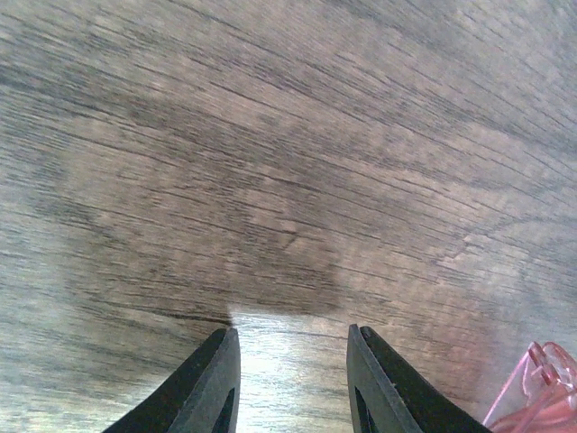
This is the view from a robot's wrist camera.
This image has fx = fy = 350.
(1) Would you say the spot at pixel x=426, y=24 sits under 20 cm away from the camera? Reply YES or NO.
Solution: YES.
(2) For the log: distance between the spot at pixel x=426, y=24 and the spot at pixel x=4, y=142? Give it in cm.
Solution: Roughly 10.3 cm.
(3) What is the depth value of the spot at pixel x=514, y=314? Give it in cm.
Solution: Maybe 13.6 cm.
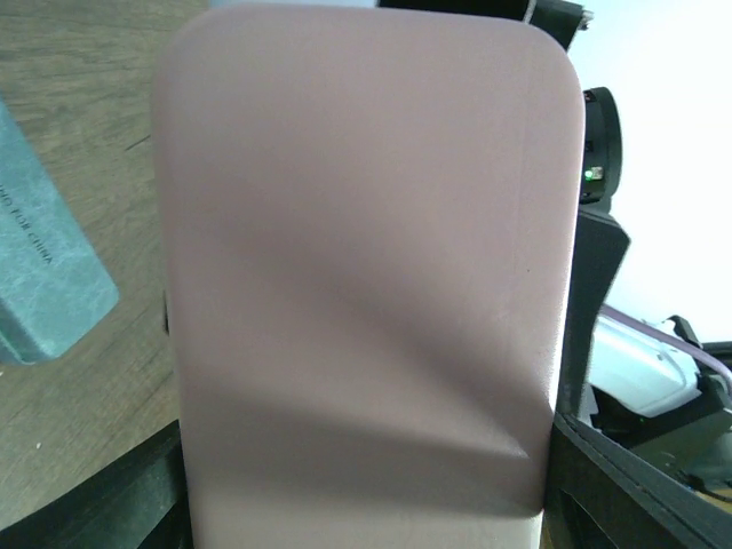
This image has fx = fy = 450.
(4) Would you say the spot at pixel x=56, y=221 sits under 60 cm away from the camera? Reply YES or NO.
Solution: YES.
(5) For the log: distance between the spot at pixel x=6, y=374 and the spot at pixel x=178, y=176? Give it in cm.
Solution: Roughly 26.3 cm.
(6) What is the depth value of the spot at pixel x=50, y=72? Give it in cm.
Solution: Maybe 30.6 cm.
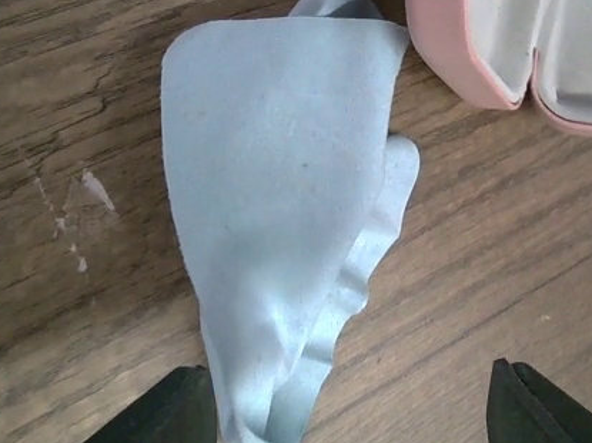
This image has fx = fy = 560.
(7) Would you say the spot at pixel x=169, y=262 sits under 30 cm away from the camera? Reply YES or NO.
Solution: YES.
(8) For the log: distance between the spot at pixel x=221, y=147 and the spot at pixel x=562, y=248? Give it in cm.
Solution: Roughly 12.4 cm.
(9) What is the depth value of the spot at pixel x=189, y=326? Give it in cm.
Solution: Maybe 14.5 cm.
